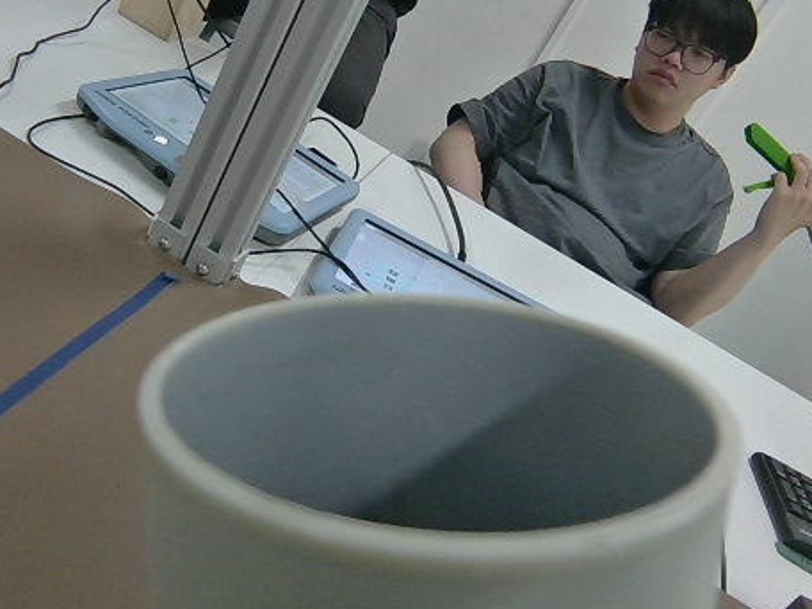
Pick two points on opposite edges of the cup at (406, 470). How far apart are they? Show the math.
Actual size: about 7.6 cm
Edges: (146, 470), (736, 470)
Size in pixels = 736 - 146 = 590 px
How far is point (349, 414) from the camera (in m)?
0.156
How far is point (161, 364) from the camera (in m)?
0.127
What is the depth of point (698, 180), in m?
1.555
